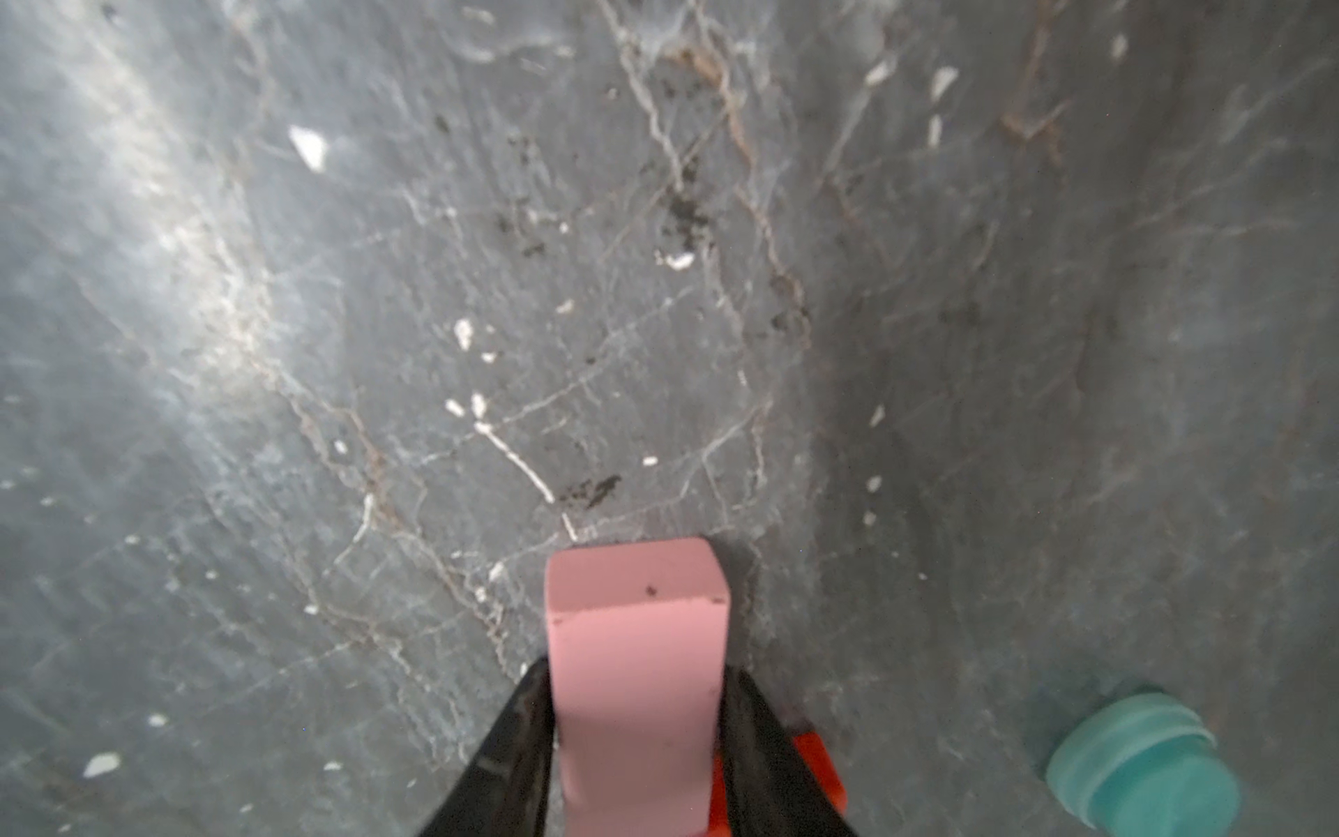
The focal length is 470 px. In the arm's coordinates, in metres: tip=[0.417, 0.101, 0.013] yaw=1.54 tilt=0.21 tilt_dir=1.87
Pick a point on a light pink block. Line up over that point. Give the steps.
Light pink block: at (637, 631)
Spot straight below the gripper: (647, 687)
Gap right in the image ≈ -0.004 m
Gap up in the image ≈ 0.024 m
Image right, in the arm's axes = (cos(yaw), sin(yaw)) = (cos(1.54), sin(1.54)) = (0.031, 1.000)
Image up, in the arm's axes = (-sin(yaw), cos(yaw)) = (-1.000, 0.031)
Move = gap right · image right + gap up · image up = -0.004 · (0.031, 1.000) + 0.024 · (-1.000, 0.031) = (-0.024, -0.003) m
New position = tip + move = (0.417, 0.101) + (-0.024, -0.003) = (0.393, 0.098) m
Distance to move = √((-0.024)² + (-0.003)²) = 0.024 m
Lined up before the move (within 0.02 m)? 0.024 ≥ 0.02, so no
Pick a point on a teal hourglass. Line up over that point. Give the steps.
Teal hourglass: at (1137, 753)
Spot straight below the gripper: (647, 687)
Gap right in the image ≈ 0.130 m
Gap up in the image ≈ -0.039 m
Image right, in the arm's axes = (cos(yaw), sin(yaw)) = (cos(1.54), sin(1.54)) = (0.031, 1.000)
Image up, in the arm's axes = (-sin(yaw), cos(yaw)) = (-1.000, 0.031)
Move = gap right · image right + gap up · image up = 0.130 · (0.031, 1.000) + (-0.039) · (-1.000, 0.031) = (0.043, 0.129) m
New position = tip + move = (0.417, 0.101) + (0.043, 0.129) = (0.460, 0.230) m
Distance to move = √(0.043² + 0.129²) = 0.136 m
Lined up before the move (within 0.02 m)? 0.136 ≥ 0.02, so no
